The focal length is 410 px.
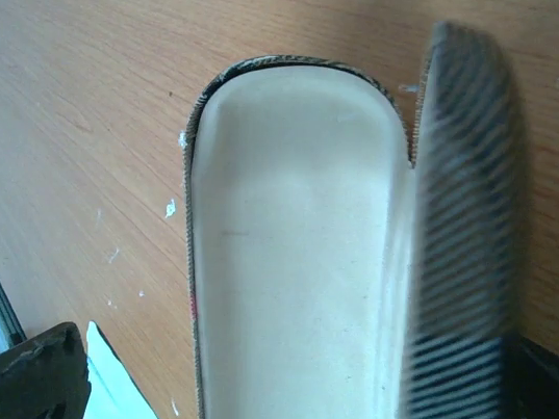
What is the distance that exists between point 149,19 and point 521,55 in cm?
16.5

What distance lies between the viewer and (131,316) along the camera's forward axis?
261 mm

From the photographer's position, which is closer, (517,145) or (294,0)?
(517,145)

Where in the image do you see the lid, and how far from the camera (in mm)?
(460, 225), 83 mm

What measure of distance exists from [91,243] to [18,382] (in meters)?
0.236

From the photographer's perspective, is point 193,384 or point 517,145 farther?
point 193,384

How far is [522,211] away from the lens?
0.309 ft

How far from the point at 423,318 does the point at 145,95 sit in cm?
17.5

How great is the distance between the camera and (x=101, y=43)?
0.231 meters

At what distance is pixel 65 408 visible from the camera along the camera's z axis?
89mm

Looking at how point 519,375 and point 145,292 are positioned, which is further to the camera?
point 145,292

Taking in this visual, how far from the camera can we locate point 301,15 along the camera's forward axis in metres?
0.129

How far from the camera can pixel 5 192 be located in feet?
1.512

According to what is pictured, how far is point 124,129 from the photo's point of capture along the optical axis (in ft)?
0.747

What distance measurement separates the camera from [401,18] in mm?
107

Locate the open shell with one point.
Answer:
[288,267]

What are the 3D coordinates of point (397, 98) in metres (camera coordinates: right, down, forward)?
(0.032, -0.031, 0.111)

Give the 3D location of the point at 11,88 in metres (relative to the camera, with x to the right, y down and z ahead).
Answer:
(-0.253, -0.114, 0.378)

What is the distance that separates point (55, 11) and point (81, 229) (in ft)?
0.502
